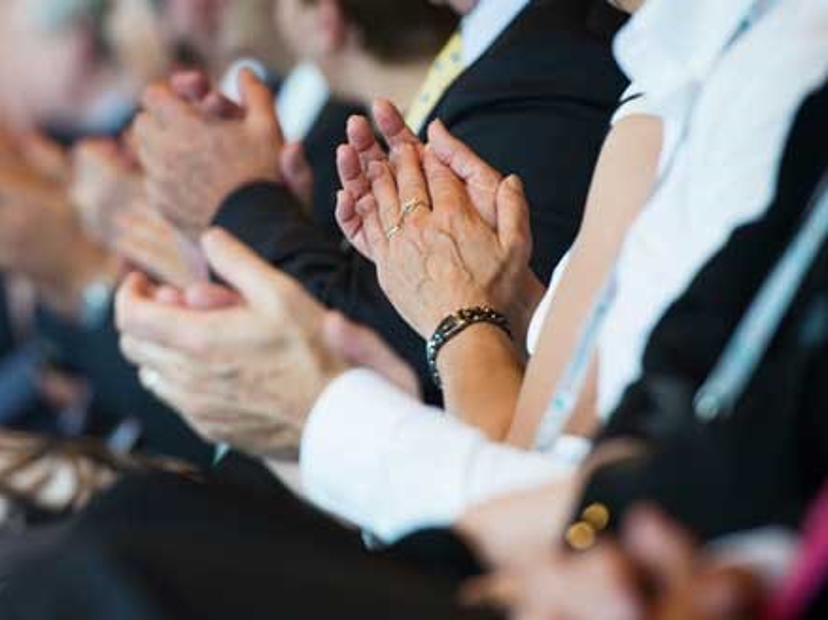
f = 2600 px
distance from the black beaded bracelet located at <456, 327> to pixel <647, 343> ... 22 centimeters
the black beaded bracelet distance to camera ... 184 centimeters
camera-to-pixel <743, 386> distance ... 156 centimeters
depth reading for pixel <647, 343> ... 165 centimeters
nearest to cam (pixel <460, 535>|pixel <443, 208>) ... pixel <460, 535>
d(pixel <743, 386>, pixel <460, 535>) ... 19 centimeters
